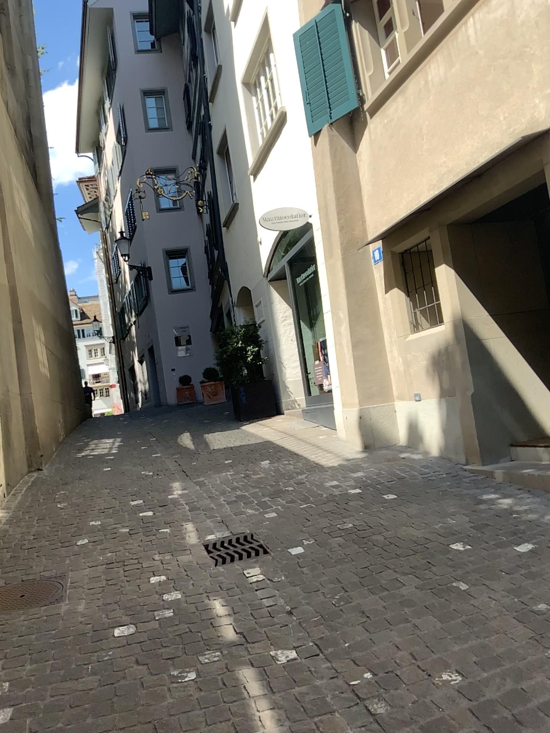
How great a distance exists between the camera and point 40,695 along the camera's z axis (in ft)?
8.17

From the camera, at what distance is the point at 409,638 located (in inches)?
105

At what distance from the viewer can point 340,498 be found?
4828 millimetres

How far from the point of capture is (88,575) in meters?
3.77

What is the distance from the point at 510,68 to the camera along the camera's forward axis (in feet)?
14.3

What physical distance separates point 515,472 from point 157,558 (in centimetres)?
283

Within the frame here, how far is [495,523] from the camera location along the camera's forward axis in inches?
151

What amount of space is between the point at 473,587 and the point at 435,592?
19 cm

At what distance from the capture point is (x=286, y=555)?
382cm

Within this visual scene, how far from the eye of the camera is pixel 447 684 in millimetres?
2326

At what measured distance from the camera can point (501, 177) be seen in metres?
4.54

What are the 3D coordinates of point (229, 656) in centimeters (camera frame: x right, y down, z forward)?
(-21, 128, 269)

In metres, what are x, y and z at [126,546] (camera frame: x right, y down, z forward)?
(-1.05, 1.27, 4.26)

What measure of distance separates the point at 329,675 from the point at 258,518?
7.11 ft

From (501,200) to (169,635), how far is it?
12.8 ft

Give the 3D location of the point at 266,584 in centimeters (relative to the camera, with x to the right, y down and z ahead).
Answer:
(-5, 124, 344)
